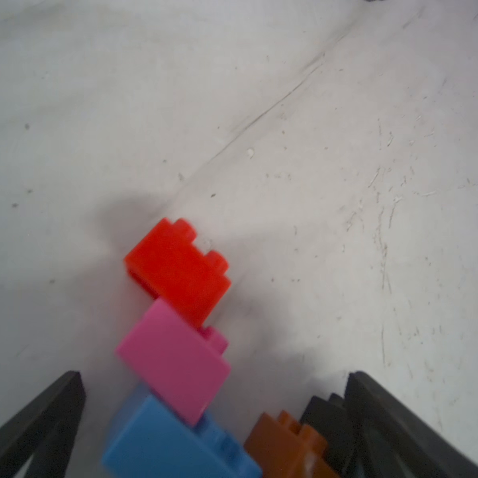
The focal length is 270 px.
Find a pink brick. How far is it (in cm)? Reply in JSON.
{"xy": [173, 360], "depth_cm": 8.0}
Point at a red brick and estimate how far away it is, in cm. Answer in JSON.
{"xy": [179, 271], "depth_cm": 9.1}
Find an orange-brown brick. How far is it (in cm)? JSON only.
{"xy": [286, 449], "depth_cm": 9.5}
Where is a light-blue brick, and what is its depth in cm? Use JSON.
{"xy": [173, 442], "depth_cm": 7.5}
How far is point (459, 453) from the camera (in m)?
0.061
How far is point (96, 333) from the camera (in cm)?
10.4
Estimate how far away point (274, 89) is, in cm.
15.9
